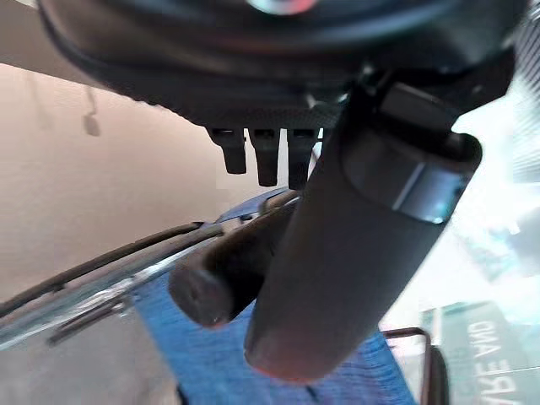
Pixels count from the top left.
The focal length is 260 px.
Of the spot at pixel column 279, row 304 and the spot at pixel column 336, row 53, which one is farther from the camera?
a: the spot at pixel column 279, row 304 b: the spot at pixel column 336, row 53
a
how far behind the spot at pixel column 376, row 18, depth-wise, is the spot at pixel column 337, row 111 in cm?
2.5 cm
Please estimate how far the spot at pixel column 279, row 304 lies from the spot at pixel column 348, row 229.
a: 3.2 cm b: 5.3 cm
a
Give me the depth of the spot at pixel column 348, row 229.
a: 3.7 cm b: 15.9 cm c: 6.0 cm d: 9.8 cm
c
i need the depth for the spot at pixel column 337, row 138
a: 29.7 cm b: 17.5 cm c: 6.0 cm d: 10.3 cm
c
